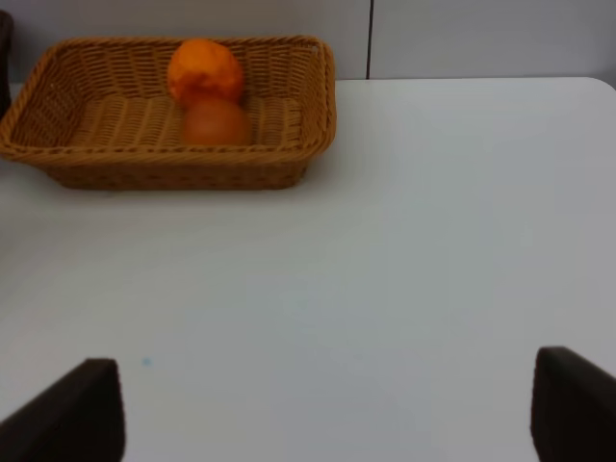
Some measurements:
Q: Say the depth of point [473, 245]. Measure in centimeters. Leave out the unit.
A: 50.0
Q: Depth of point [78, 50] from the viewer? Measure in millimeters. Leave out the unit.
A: 617
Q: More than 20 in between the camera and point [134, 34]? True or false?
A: true
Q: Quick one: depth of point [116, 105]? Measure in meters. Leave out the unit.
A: 0.640
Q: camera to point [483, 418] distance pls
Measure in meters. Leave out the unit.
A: 0.394
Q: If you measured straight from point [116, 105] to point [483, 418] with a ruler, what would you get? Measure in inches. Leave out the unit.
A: 19.2
